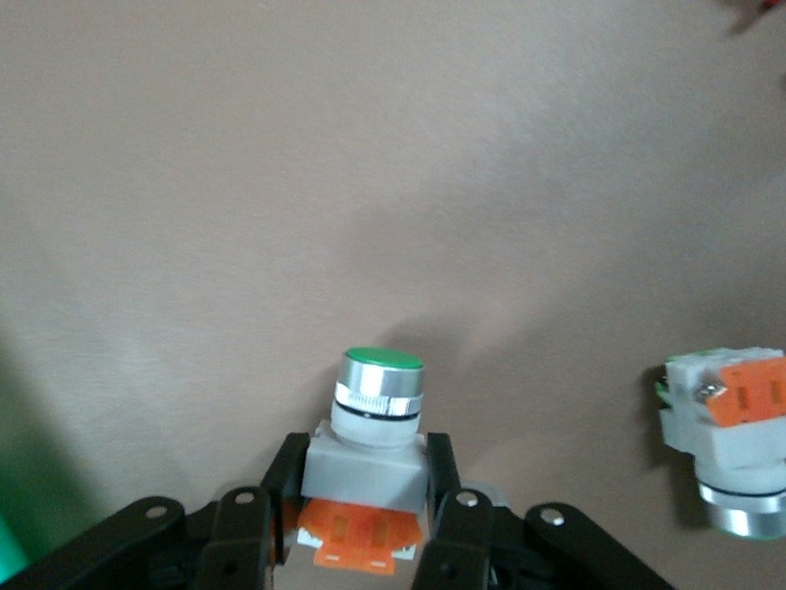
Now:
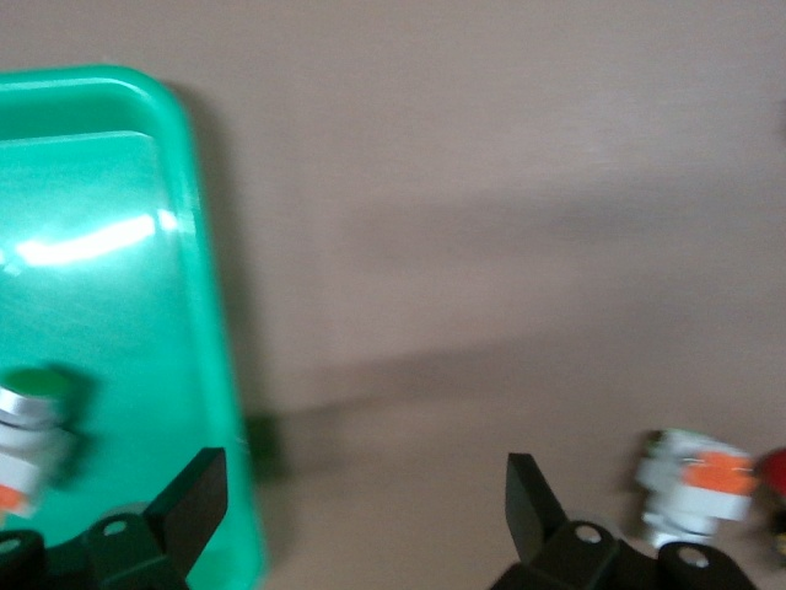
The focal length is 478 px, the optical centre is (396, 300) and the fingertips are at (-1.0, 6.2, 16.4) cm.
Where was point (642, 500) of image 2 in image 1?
[691, 472]
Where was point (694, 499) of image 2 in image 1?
[743, 444]
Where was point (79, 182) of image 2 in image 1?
out of view
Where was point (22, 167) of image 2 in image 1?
out of view
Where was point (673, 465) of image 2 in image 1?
[696, 405]
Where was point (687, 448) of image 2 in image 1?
[697, 373]
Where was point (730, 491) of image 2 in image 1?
[783, 412]
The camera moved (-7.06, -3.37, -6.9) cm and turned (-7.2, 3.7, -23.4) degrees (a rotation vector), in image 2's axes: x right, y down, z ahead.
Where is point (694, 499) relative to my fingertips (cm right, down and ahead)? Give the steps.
Same point in image 1: (743, 444)
Lens distortion: small
With the camera's turn undone = (743, 444) rotated by (7.2, -3.7, 23.4) degrees = (619, 486)
Parallax in x = 619 - 694 = -75 px
Pixels from centre = 619 - 396 = 223 px
Depth = (focal length × move right - pixels from centre × move ahead) / parallax = (478 × (-7.06) - 223 × (-6.9)) / (-75) = (-3374.68 - (-1538.7)) / (-75) = -1835.98 / (-75) = 24.5 cm
Right of the camera ≈ 15.5 cm
Down from the camera ≈ 10.3 cm
Offset = (right, down, depth) - fingertips = (15.5, 10.3, 24.5) - (-1.0, 6.2, 16.4) = (16.5, 4.1, 8.1) cm
Between the fingers? no
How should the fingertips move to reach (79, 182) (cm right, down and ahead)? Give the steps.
Same point in image 1: out of view, so can't triangulate
Depth by eye ≈ 21.4 cm
Right of the camera ≈ -14.4 cm
Down from the camera ≈ -5.3 cm
Offset = (right, down, depth) - fingertips = (-14.4, -5.3, 21.4) - (-1.0, 6.2, 16.4) = (-13.4, -11.5, 5.0) cm
Between the fingers? no
